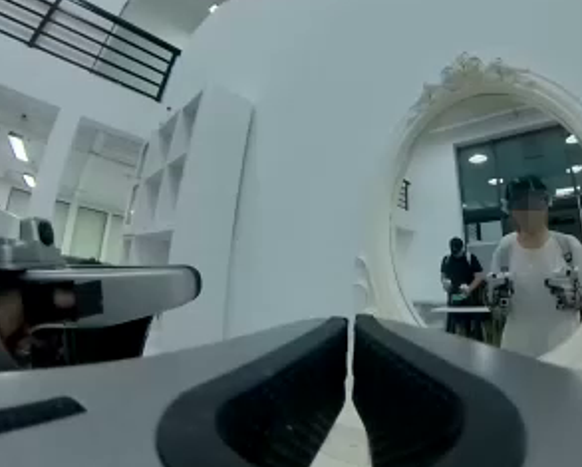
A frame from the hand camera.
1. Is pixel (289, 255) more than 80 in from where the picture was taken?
No
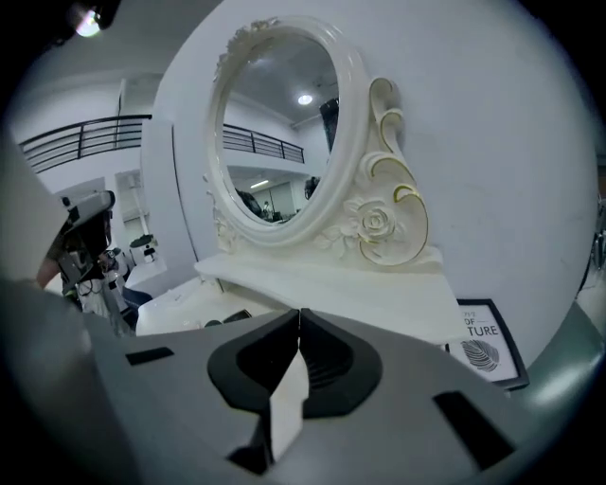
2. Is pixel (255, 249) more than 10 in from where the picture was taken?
Yes
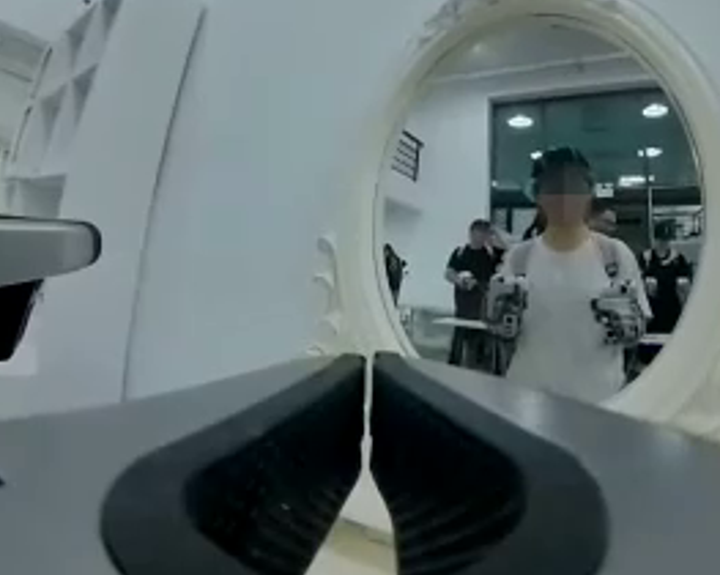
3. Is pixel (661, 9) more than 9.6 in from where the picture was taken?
Yes
